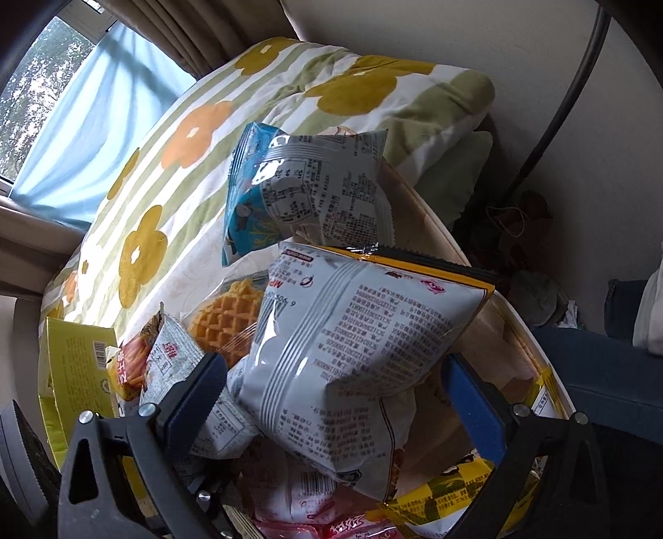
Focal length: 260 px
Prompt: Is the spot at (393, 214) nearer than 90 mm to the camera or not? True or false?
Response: False

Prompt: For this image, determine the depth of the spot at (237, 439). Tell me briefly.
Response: About 100 mm.

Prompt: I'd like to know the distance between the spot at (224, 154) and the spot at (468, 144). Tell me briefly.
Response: 542 mm or so.

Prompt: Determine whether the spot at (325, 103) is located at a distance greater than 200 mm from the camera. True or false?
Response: True

